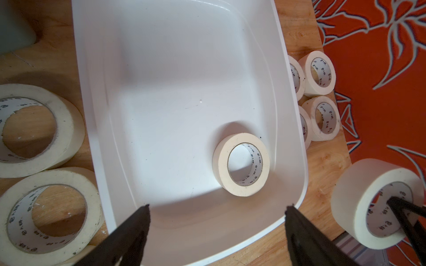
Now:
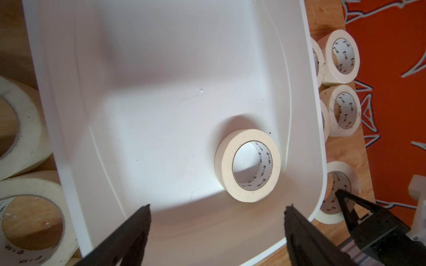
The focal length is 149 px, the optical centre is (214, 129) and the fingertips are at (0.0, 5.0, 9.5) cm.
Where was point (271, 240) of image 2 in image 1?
[261, 226]
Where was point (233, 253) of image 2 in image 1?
[228, 237]
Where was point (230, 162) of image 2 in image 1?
[226, 160]
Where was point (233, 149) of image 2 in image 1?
[228, 149]
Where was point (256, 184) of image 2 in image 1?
[248, 181]
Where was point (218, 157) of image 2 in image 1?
[215, 157]
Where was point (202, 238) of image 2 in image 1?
[202, 227]
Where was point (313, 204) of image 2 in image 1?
[297, 197]
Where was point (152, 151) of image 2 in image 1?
[159, 152]
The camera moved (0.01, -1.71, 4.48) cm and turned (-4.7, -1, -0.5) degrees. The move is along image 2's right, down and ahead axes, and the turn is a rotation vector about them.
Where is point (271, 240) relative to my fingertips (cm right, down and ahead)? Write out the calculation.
Match in image 1: (261, 226)
Lens distortion: small
With the camera's turn undone = (261, 226) rotated by (4.7, 1, 0.5) degrees = (261, 210)
Disparity in y = 210 - 240 = -30 px
Pixels from centre = 210 - 129 = 81 px
Depth = (focal length * move down - pixels from centre * move ahead) / disparity = (149 * (-1.71) - 81 * 4.48) / (-30) = (-254.79 - 362.88) / (-30) = -617.67 / (-30) = 20.6 cm
Right of the camera ~ 7.9 cm
Down from the camera ~ 14.4 cm
Offset = (right, down, depth) - fingertips = (7.9, 14.4, 20.6) - (0.0, 5.0, 9.5) = (7.9, 9.4, 11.1) cm
Would the fingertips close on that exact spot? no
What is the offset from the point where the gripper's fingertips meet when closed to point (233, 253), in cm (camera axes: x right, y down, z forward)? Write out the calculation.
Match in image 1: (228, 237)
Lens distortion: small
With the camera's turn undone = (228, 237) rotated by (4.7, 1, 0.5) degrees = (229, 220)
Disparity in y = 220 - 253 = -33 px
Pixels from centre = 220 - 129 = 91 px
Depth = (focal length * move down - pixels from centre * move ahead) / disparity = (149 * (-1.71) - 91 * 4.48) / (-33) = (-254.79 - 407.68) / (-33) = -662.47 / (-33) = 20.1 cm
Right of the camera ~ 2.5 cm
Down from the camera ~ 15.7 cm
Offset = (right, down, depth) - fingertips = (2.5, 15.7, 20.1) - (0.0, 5.0, 9.5) = (2.5, 10.7, 10.6) cm
Would the fingertips close on that exact spot? no
